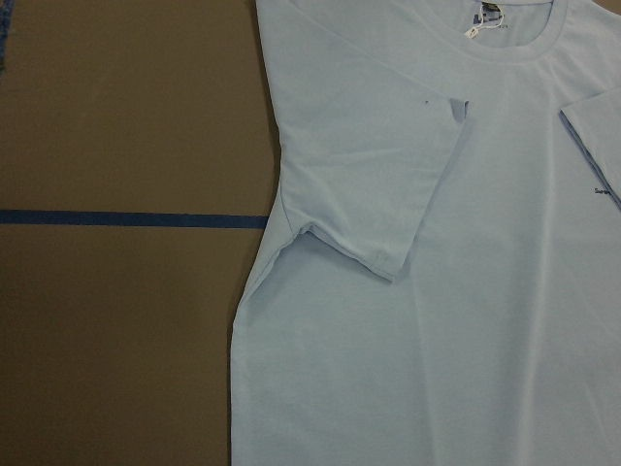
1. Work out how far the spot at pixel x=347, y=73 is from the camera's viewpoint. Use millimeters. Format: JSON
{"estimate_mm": 396}
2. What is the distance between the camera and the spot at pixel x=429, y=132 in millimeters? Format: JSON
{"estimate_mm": 395}
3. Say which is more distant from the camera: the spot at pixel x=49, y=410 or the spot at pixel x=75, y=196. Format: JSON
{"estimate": "spot at pixel x=75, y=196"}
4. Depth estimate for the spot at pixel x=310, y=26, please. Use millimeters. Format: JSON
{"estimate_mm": 403}
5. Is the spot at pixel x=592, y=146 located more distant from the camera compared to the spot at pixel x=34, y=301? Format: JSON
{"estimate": true}
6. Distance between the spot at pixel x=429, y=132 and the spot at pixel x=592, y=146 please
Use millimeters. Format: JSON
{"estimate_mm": 169}
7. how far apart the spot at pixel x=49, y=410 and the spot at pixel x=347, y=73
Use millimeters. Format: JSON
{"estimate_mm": 338}
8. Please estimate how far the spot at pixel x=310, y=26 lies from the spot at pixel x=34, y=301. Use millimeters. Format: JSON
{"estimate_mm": 312}
